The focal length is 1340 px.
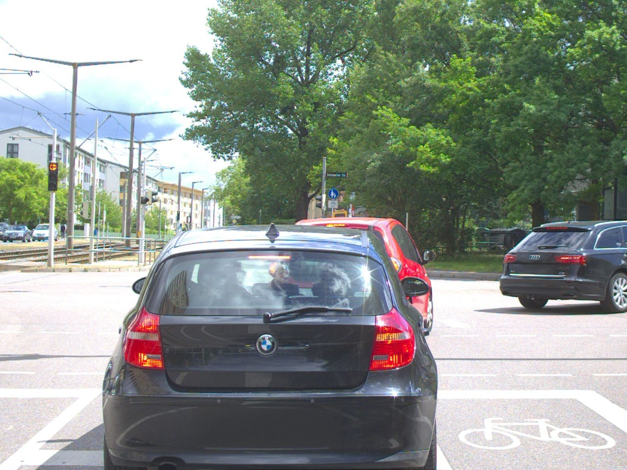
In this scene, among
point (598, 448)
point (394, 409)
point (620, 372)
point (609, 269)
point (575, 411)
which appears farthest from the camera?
point (609, 269)

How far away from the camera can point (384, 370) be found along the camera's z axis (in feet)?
20.5

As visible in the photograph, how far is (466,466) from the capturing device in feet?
26.6

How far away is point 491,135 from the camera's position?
160 ft

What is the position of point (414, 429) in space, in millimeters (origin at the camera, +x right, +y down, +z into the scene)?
(466, 899, 6232)

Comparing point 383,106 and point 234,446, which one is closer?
point 234,446

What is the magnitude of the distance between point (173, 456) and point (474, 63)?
46.0 meters

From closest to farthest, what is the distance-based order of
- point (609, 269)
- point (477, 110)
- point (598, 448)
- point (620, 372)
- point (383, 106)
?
point (598, 448) < point (620, 372) < point (609, 269) < point (477, 110) < point (383, 106)

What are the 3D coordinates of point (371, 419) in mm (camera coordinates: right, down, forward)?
(270, 847, 6211)

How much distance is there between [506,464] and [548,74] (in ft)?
119

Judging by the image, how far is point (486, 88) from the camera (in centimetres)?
5077

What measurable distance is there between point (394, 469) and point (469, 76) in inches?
1808

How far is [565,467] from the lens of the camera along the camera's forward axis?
811cm

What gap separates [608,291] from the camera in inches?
803

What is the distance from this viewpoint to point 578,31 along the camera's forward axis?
4552 centimetres

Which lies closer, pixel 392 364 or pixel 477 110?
pixel 392 364

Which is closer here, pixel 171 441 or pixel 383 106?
pixel 171 441

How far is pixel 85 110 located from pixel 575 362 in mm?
56505

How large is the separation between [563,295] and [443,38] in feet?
123

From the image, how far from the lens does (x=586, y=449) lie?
8.66m

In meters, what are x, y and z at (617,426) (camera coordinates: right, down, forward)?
(2.18, 1.36, 9.63)

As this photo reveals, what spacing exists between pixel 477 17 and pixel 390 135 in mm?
5966

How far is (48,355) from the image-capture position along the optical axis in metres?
13.9
